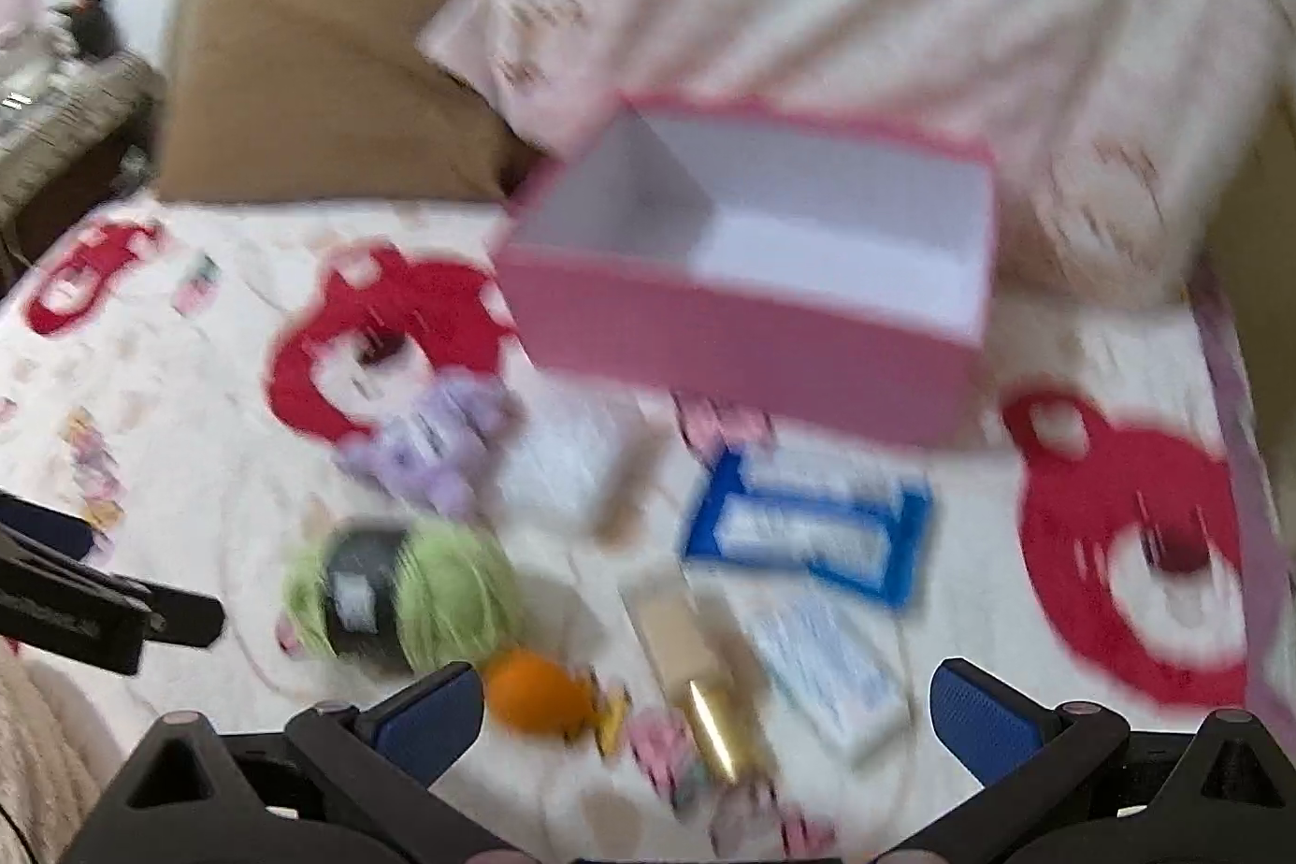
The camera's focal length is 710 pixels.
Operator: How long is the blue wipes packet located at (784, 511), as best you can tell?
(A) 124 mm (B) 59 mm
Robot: A
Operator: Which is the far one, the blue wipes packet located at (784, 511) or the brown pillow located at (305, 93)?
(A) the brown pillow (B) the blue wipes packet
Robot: A
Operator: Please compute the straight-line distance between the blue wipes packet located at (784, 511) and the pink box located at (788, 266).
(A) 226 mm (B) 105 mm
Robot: A
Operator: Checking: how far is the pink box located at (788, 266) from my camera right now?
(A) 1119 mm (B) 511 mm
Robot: B
